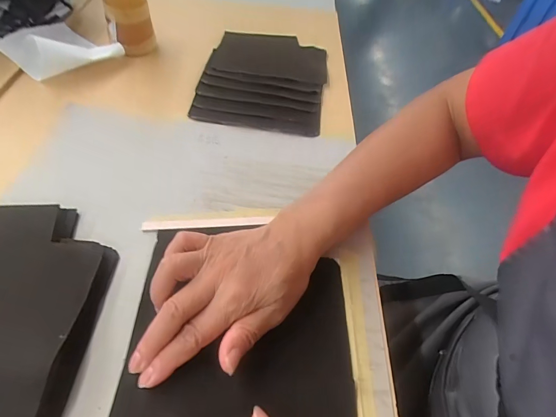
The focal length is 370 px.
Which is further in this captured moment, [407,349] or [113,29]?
[113,29]

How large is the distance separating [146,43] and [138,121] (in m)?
0.147

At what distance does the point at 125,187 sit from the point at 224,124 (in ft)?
0.476

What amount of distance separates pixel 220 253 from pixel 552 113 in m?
0.271

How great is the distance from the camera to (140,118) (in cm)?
47.3

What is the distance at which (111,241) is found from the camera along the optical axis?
34.1cm

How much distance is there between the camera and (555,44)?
10.56 inches

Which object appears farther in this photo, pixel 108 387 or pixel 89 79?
pixel 89 79

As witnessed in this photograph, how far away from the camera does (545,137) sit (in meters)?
0.280

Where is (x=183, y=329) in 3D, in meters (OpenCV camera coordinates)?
(-0.069, 0.089, 0.272)

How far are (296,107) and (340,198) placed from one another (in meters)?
0.211

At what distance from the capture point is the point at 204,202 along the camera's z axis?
0.386m

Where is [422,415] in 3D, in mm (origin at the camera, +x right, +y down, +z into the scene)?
(150, 215, 384)

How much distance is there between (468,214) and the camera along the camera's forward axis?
1.276 metres

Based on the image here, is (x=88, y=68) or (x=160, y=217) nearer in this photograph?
(x=160, y=217)

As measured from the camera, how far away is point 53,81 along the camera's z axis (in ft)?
1.582

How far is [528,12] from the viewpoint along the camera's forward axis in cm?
183.7

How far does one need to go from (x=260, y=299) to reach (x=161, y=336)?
7.6 centimetres

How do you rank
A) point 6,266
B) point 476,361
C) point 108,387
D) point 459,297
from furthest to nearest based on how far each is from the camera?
point 459,297 → point 476,361 → point 6,266 → point 108,387

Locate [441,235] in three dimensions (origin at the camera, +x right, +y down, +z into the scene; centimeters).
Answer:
(57.6, 9.4, 130.7)

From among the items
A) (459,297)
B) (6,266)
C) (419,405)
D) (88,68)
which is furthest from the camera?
(88,68)

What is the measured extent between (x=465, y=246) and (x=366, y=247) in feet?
3.669

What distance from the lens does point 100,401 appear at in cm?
26.2
